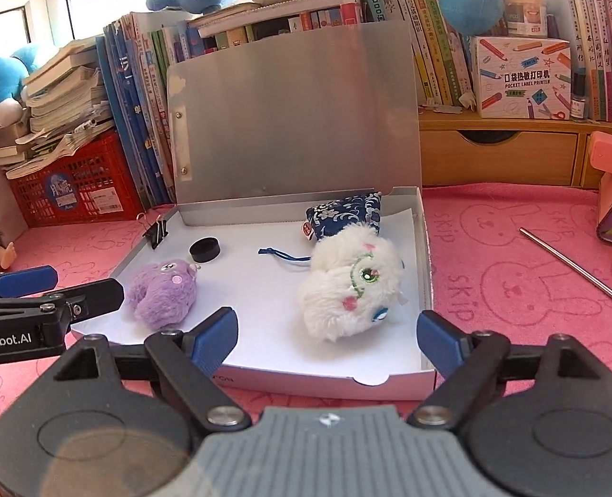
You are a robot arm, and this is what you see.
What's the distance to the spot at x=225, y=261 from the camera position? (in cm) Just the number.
36.2
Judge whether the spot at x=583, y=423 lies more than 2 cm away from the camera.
Yes
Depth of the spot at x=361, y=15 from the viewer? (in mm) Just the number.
325
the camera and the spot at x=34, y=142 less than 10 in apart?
No
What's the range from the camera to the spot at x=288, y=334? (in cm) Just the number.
26.7
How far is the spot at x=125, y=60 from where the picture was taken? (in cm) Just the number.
37.8
